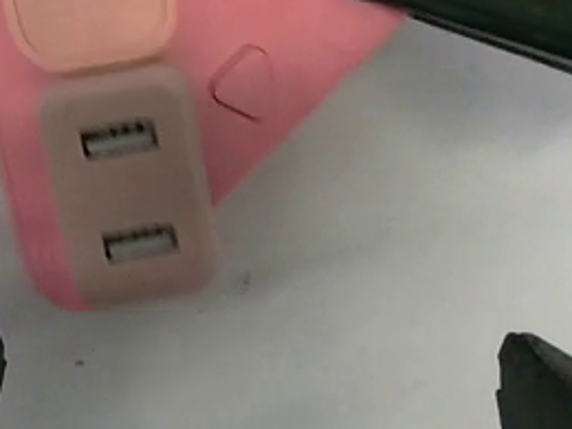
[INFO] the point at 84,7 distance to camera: 14.7 cm.
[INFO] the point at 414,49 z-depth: 26.5 cm.
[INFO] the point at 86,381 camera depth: 22.9 cm.
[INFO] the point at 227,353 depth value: 24.8 cm.
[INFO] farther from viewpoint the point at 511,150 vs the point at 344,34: The point at 511,150.
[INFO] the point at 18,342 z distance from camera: 21.9 cm.
